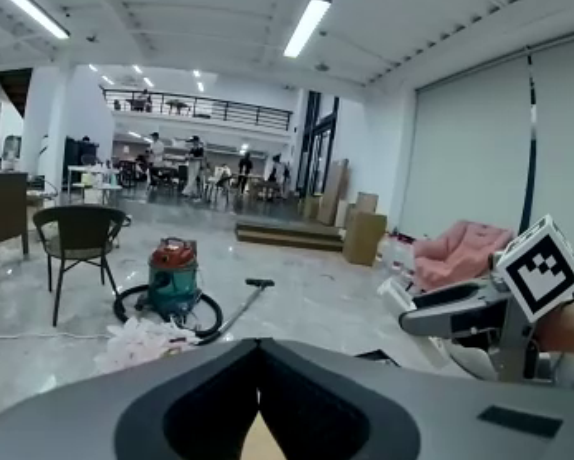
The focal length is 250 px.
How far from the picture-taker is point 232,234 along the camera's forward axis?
155.05 inches

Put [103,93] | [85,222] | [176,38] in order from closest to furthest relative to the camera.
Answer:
1. [85,222]
2. [176,38]
3. [103,93]

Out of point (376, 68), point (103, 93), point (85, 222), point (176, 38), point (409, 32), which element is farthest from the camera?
point (103, 93)

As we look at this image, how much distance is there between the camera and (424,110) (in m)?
3.077

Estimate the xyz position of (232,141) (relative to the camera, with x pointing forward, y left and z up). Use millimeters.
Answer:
(5068, 1148, 1908)

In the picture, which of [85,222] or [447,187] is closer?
[85,222]

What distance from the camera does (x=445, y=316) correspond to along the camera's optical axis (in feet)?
0.756

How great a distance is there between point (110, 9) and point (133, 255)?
281.1 centimetres

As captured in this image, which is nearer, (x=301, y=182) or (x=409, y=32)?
(x=409, y=32)

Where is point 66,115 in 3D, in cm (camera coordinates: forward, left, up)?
(309.2, 376.5, 200.0)

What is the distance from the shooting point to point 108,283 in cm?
158.9

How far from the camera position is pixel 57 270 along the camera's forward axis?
59.58 inches

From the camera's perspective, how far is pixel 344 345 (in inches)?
59.44

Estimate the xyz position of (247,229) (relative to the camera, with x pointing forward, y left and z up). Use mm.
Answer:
(4007, 641, 10)

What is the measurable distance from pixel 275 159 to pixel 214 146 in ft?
4.524

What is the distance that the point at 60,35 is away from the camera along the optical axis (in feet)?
6.100

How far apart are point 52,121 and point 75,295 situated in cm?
376.7

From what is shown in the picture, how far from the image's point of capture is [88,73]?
350.3 cm

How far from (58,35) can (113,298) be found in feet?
11.213

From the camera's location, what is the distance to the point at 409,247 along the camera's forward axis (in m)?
2.765

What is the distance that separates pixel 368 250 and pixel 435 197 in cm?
111.4

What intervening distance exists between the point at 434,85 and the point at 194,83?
14.476ft

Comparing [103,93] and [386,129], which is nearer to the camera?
[386,129]
